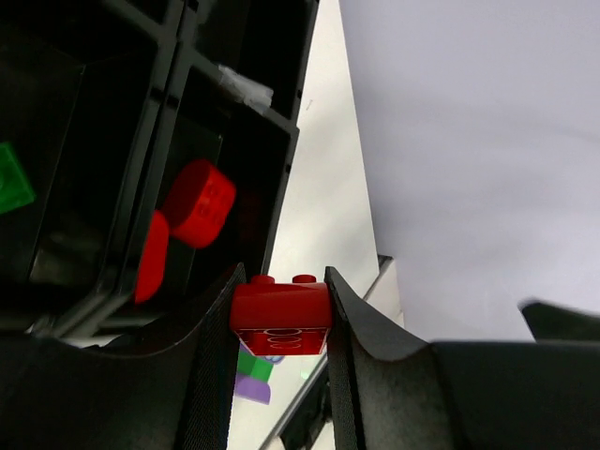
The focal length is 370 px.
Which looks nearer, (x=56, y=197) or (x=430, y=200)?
(x=56, y=197)

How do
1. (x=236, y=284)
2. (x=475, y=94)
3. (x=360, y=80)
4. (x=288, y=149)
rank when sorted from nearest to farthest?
(x=236, y=284), (x=288, y=149), (x=475, y=94), (x=360, y=80)

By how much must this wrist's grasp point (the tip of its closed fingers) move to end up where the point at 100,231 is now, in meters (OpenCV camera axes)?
(-0.093, -0.016, 0.033)

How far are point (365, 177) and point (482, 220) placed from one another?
0.628 feet

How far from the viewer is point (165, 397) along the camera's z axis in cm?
6.1

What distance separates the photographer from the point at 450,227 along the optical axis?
0.596m

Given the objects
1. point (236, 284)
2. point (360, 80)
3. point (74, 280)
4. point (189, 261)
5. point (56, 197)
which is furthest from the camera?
point (360, 80)

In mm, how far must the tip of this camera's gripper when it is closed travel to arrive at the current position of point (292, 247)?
291

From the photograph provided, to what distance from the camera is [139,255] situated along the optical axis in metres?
0.189

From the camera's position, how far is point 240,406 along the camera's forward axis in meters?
0.386

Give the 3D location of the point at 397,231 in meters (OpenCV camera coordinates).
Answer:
(0.177, 0.007, 0.654)

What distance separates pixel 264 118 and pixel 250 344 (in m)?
0.172

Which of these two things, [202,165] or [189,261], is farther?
[189,261]

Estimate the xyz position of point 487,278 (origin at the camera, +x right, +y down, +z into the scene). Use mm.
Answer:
(315, 86, 609)

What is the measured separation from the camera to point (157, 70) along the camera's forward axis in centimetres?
18.7

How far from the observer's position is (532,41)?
16.57 inches

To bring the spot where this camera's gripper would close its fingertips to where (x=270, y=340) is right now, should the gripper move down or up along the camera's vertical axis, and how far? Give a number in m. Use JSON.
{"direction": "down", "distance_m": 0.024}

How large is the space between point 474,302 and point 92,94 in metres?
0.650

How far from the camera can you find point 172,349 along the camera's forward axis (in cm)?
6.7

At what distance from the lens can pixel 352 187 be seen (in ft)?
1.817

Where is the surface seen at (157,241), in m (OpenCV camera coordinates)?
(-0.096, 0.009, 0.247)

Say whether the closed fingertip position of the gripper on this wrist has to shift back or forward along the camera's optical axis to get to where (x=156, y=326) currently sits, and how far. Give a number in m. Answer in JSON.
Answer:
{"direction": "back", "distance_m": 0.063}

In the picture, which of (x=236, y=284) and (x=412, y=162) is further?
(x=412, y=162)

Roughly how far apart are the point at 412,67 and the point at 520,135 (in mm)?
169

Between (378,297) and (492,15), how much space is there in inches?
17.75

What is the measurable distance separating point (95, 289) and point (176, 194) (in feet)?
0.390

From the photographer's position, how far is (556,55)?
0.416 m
